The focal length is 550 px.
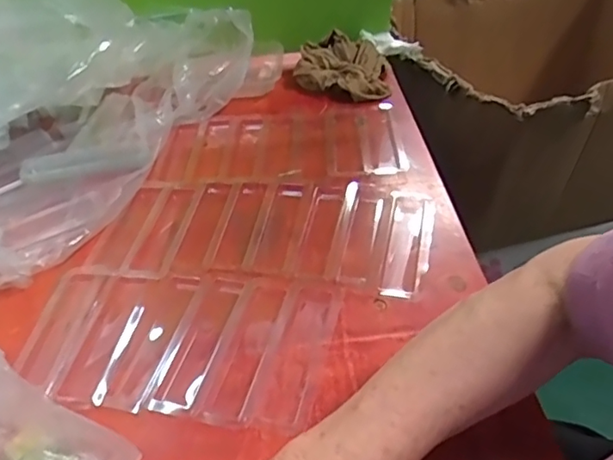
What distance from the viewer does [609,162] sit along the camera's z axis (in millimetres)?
977

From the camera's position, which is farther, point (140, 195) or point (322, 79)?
point (322, 79)

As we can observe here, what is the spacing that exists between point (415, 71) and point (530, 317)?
0.64m

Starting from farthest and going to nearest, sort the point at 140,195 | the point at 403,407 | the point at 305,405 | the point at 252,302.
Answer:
the point at 140,195
the point at 252,302
the point at 305,405
the point at 403,407

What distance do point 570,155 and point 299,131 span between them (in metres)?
0.51

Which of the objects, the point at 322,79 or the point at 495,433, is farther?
the point at 322,79

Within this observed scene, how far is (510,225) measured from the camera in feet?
3.82

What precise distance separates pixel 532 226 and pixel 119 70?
88.7 centimetres

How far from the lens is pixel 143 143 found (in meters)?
0.64

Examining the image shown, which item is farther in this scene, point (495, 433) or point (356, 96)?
point (356, 96)

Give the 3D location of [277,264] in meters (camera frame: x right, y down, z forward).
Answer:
(-0.026, 0.032, 0.496)

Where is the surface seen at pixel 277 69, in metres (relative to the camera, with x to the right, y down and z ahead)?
(-0.040, -0.223, 0.763)

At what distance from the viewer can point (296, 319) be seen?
453mm

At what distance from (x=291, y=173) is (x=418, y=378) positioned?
1.065ft

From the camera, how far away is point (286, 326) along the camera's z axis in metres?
0.45

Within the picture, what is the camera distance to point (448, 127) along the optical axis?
2.948 feet

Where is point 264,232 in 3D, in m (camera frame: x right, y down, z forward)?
(-0.041, 0.002, 0.529)

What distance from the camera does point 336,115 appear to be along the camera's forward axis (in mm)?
679

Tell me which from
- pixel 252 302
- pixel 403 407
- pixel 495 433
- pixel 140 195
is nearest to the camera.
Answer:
pixel 403 407

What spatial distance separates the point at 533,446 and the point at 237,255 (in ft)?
0.92

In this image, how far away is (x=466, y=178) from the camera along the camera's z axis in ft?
3.38

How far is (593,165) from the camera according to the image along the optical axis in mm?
981

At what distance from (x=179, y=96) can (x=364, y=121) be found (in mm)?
234
